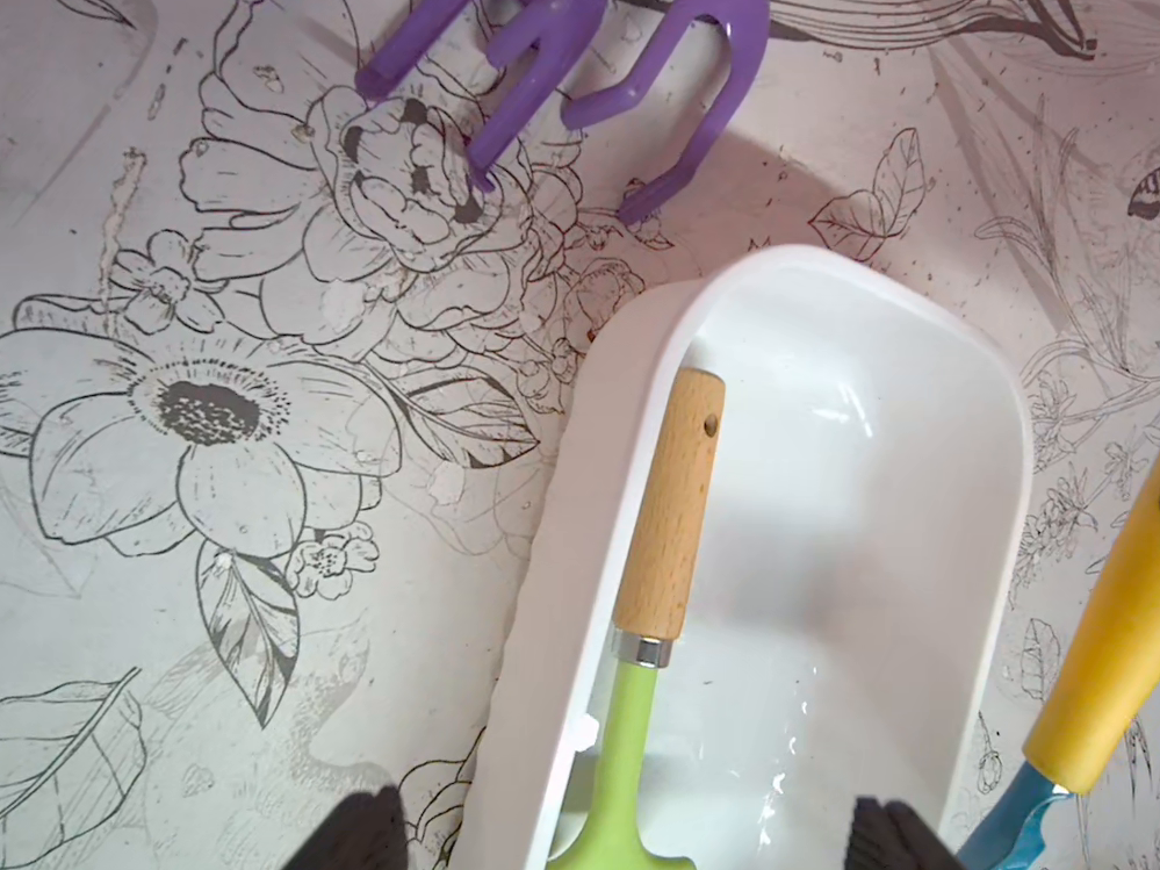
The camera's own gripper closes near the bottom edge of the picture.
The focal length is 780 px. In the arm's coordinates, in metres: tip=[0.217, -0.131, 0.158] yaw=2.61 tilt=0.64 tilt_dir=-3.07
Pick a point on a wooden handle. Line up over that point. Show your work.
Wooden handle: pixel (670, 518)
Spot straight below the gripper: (355, 533)
Error right in the picture ≈ 0.088 m
Error up in the picture ≈ -0.002 m
Picture right, in the arm's axes = (cos(yaw), sin(yaw)) = (cos(2.61), sin(2.61)) = (-0.862, 0.507)
Picture up, in the arm's axes = (-sin(yaw), cos(yaw)) = (-0.507, -0.862)
Move = error right × picture right + error up × picture up = 0.088 × (-0.862, 0.507) + (-0.002) × (-0.507, -0.862) = (-0.075, 0.046) m
Goal = tip + move = (0.217, -0.131) + (-0.075, 0.046) = (0.142, -0.085) m
Distance to move = √((-0.075)² + 0.046²) = 0.088 m
Lined up already (within 0.02 m)? 0.088 ≥ 0.02, so no
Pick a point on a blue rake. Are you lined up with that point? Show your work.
Blue rake: pixel (1136, 598)
Spot straight below the gripper: (355, 533)
Error right in the picture ≈ 0.145 m
Error up in the picture ≈ -0.004 m
Picture right, in the arm's axes = (cos(yaw), sin(yaw)) = (cos(2.61), sin(2.61)) = (-0.862, 0.507)
Picture up, in the arm's axes = (-sin(yaw), cos(yaw)) = (-0.507, -0.862)
Move = error right × picture right + error up × picture up = 0.145 × (-0.862, 0.507) + (-0.004) × (-0.507, -0.862) = (-0.123, 0.077) m
Goal = tip + move = (0.217, -0.131) + (-0.123, 0.077) = (0.094, -0.054) m
Distance to move = √((-0.123)² + 0.077²) = 0.145 m
Lined up (within 0.02 m)? 0.145 ≥ 0.02, so no
